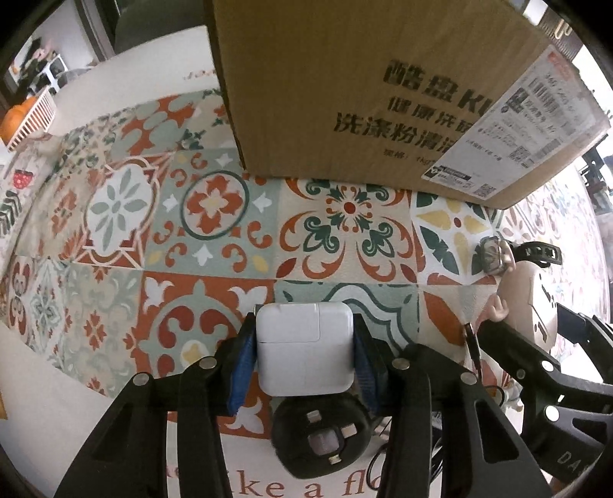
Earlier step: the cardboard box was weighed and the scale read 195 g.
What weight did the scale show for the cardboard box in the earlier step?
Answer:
195 g
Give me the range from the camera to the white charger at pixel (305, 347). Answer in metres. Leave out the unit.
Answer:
0.099
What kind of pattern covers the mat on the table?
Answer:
Colourful floral tile pattern
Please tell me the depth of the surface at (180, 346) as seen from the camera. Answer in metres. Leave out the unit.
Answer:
0.125
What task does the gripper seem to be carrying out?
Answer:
It seems to be picking up or placing a small white square block on a table.
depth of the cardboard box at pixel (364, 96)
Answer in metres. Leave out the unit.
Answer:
0.083
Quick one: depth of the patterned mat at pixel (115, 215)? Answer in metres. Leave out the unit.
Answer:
0.144
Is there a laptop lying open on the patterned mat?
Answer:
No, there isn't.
